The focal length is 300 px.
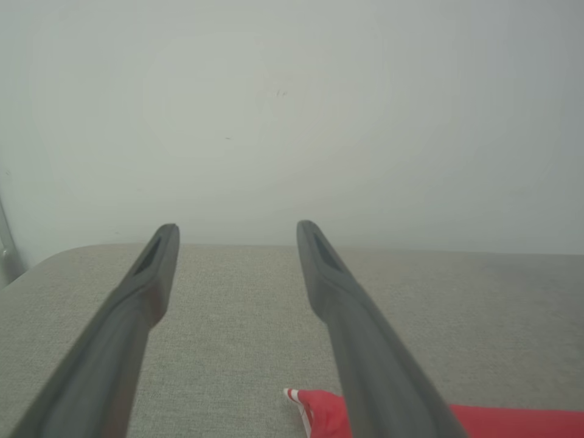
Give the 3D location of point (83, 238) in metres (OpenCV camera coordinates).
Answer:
(-0.512, 0.050, 0.677)

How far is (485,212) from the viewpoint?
0.733 metres

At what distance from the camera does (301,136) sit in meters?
0.625

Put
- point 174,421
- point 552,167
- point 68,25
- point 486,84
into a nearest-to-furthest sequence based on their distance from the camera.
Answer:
point 174,421, point 68,25, point 486,84, point 552,167

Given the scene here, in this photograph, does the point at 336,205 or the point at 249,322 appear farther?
the point at 336,205

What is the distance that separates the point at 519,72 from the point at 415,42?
0.223 meters

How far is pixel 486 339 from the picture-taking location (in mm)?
338

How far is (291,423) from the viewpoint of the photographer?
0.238m

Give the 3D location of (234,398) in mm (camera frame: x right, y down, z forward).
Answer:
(-48, 151, 250)

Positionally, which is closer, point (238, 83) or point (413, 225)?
point (238, 83)

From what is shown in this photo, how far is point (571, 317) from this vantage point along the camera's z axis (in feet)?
1.259

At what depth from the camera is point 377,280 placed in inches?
16.90

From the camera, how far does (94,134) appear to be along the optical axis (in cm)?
58.3

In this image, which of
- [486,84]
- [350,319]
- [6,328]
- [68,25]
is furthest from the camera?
[486,84]

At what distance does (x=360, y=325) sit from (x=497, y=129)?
749mm

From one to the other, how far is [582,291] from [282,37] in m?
0.614

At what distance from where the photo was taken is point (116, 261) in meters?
0.441

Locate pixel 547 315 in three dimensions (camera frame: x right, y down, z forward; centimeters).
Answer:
(30.3, 11.5, 38.5)

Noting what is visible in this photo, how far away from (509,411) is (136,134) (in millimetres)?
690

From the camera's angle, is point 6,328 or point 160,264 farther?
point 6,328

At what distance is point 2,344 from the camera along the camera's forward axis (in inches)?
10.79

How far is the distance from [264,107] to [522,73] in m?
0.515

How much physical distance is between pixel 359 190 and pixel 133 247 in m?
0.478
